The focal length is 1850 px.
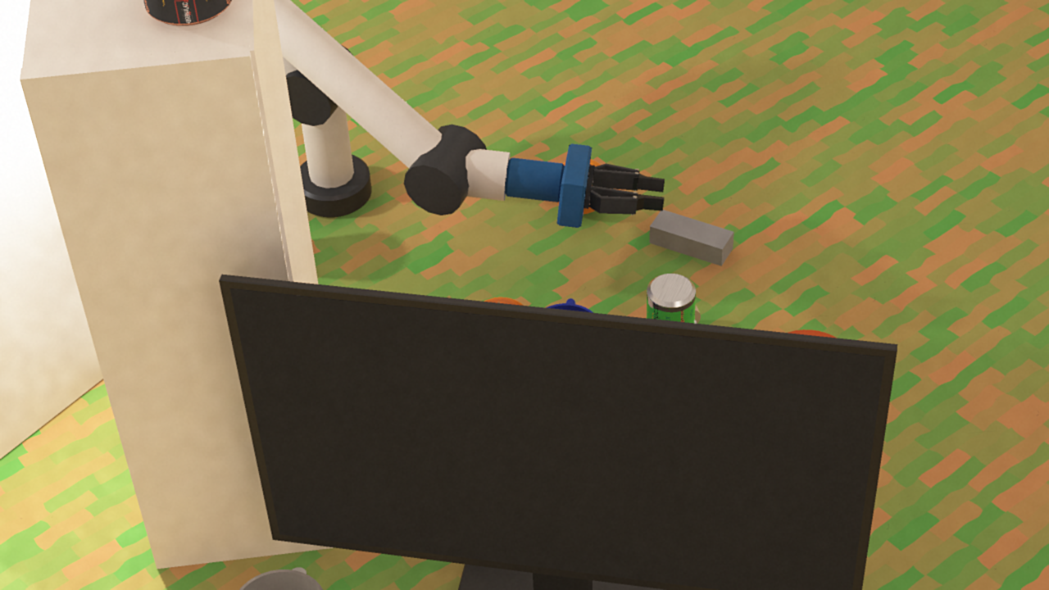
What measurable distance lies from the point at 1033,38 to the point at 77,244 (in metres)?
1.454

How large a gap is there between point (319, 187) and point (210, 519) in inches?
22.05

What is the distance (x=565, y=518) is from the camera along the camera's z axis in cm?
172.8

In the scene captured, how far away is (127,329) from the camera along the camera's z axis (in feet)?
5.538

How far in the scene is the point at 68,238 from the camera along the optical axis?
1606 mm

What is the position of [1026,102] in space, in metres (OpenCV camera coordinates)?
(0.659, -0.252, 2.431)

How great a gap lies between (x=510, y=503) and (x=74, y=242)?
18.23 inches

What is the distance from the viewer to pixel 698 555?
1.730 metres

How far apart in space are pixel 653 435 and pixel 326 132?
2.559 feet

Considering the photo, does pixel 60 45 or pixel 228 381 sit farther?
pixel 228 381

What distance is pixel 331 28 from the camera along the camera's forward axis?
2.608 m

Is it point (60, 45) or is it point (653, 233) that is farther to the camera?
point (653, 233)

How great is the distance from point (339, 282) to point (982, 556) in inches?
32.20

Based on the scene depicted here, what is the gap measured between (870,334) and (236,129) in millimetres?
887

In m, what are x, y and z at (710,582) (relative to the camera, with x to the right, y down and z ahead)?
(0.176, 0.272, 1.754)

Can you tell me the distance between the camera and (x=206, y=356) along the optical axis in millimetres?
1724

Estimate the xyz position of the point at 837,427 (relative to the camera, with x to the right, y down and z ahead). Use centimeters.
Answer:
(26.7, 11.3, 157.5)

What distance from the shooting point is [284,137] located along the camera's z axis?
1802mm

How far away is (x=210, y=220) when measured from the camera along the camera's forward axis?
1.612 m

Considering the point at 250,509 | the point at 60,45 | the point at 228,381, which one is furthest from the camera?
the point at 250,509

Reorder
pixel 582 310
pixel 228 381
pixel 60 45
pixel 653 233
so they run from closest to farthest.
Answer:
pixel 60 45, pixel 228 381, pixel 582 310, pixel 653 233

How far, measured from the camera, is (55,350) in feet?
6.687
